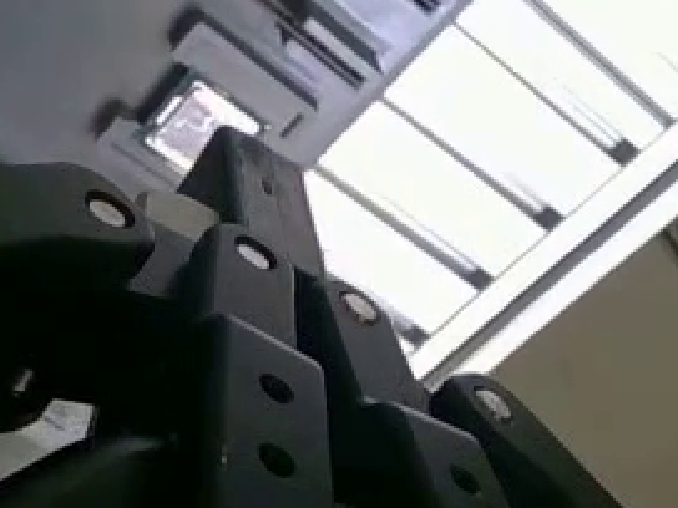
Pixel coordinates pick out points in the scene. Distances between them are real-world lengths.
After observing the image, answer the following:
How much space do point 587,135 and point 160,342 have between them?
0.323 m

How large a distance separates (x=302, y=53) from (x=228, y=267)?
9.95 inches

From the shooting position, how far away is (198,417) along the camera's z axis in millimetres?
85

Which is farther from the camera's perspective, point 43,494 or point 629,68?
point 629,68

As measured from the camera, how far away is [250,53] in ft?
1.154

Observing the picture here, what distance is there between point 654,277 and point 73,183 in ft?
2.523

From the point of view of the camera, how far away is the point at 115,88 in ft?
1.169

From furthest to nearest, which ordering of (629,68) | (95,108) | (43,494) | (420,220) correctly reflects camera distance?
1. (420,220)
2. (629,68)
3. (95,108)
4. (43,494)

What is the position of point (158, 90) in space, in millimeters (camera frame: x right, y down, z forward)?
(-67, -61, 359)

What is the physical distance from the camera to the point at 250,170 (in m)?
0.146

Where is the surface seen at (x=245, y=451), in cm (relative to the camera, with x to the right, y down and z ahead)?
(-0.8, 1.6, 8.1)

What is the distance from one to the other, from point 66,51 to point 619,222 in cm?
23.6

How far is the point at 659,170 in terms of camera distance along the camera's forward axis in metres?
0.415

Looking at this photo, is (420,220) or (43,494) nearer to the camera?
(43,494)

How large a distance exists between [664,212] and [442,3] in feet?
0.454

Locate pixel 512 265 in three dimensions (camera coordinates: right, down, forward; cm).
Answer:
(7.3, 0.4, 43.4)

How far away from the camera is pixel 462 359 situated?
460mm

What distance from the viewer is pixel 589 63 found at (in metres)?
0.384

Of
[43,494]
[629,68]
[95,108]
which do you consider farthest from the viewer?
[629,68]

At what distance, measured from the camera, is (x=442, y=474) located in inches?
3.58

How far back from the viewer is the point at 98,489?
3.08 inches

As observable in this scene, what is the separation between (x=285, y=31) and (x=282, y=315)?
25.5 cm
